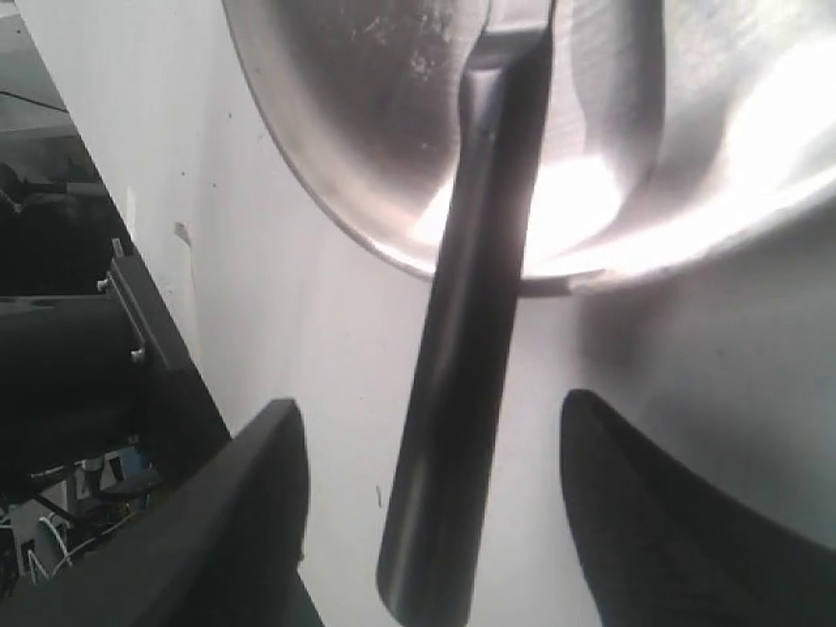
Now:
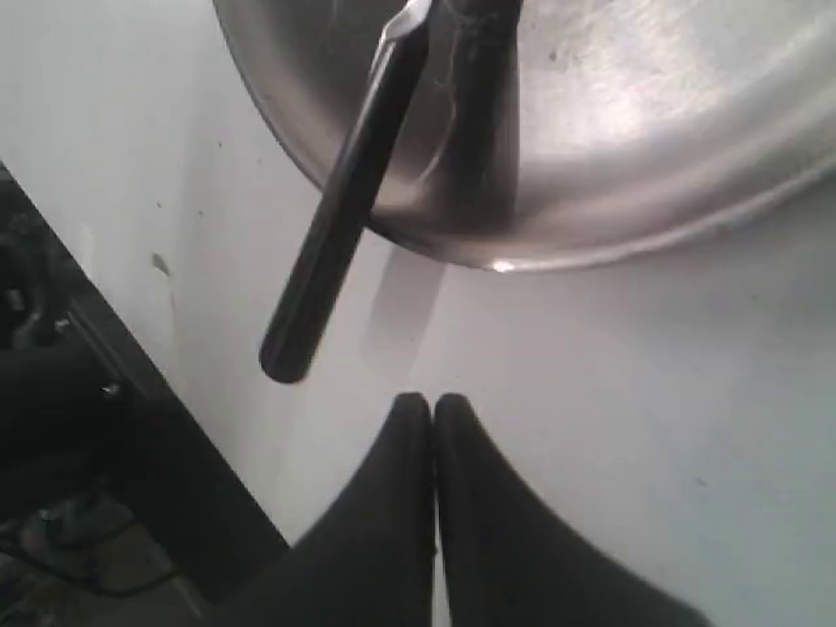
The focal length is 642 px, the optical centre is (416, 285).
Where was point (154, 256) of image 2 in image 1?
[177, 225]
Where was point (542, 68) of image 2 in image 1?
hidden
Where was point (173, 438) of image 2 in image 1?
[189, 407]
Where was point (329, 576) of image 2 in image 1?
on the gripper
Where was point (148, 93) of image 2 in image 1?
[174, 58]
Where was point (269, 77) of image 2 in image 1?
[255, 46]
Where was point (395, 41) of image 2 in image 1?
moved
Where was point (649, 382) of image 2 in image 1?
hidden
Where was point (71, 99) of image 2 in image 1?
[117, 62]
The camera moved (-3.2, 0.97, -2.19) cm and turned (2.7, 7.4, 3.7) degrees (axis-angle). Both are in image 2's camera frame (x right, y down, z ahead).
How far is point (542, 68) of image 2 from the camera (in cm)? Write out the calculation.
In image 1: hidden, so can't triangulate
Estimated depth ≈ 16.3 cm
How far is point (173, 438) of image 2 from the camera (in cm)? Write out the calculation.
In image 1: (189, 407)
Lens distortion: small
Corrected for the turn = (189, 407) rotated by (-2.7, -7.4, -3.7) degrees = (98, 465)
Parallax in x = 98 − 173 = -75 px
Pixels from centre = 98 − 416 = -318 px
Depth = (focal length × move right − pixels from centre × move ahead) ÷ parallax = (642 × (-3.2) − (-318) × (-2.19)) ÷ (-75) = (-2054.4 − 696.42) ÷ (-75) = -2750.82 ÷ (-75) = 36.7 cm
